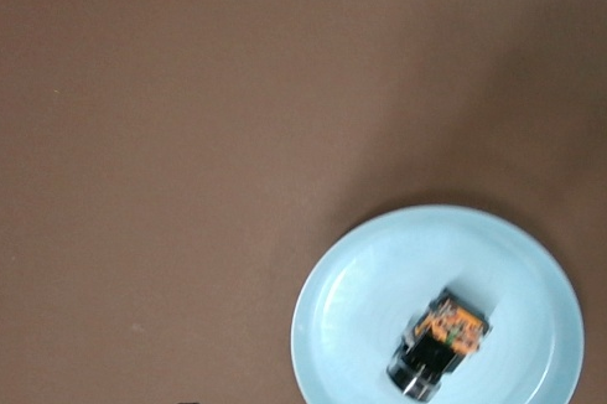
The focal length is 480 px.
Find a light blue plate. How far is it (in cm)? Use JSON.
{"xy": [357, 321], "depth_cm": 31.7}
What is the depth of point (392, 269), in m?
0.31
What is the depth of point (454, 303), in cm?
28.7
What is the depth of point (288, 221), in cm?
31.2
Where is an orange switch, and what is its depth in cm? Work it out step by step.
Pixel: (444, 343)
Edges: (399, 388), (470, 308)
Apparent size = √((470 - 399)² + (388 - 308)²) = 107 px
Real size ≈ 6.5 cm
Depth = focal length × real size / apparent size = 480 × 6.5 / 107 = 29.2 cm
